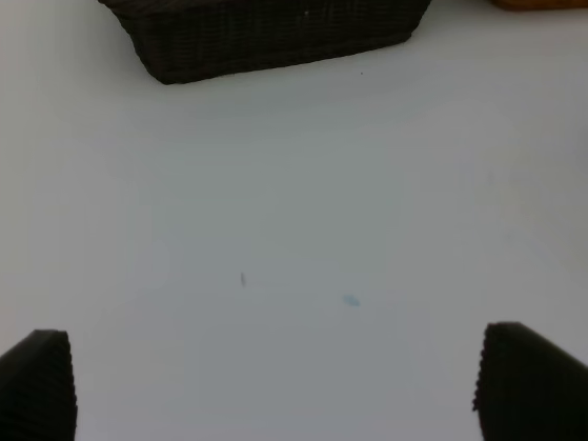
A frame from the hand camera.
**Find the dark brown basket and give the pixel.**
column 272, row 24

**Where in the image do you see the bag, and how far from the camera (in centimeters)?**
No bag in view, so I can't say.

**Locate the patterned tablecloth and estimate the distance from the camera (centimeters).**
I don't see any patterned tablecloth in this image.

